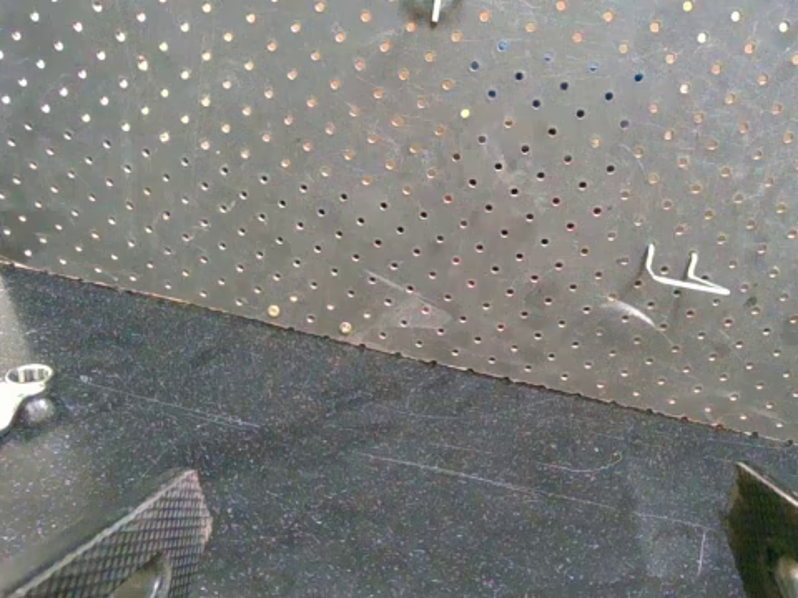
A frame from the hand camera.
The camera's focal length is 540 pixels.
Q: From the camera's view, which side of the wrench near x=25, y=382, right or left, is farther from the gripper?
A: left
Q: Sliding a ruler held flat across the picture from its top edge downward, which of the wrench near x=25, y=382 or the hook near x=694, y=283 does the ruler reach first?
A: the hook
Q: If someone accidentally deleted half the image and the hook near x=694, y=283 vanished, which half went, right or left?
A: right
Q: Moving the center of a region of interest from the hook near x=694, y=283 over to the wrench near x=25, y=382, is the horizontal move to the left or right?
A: left
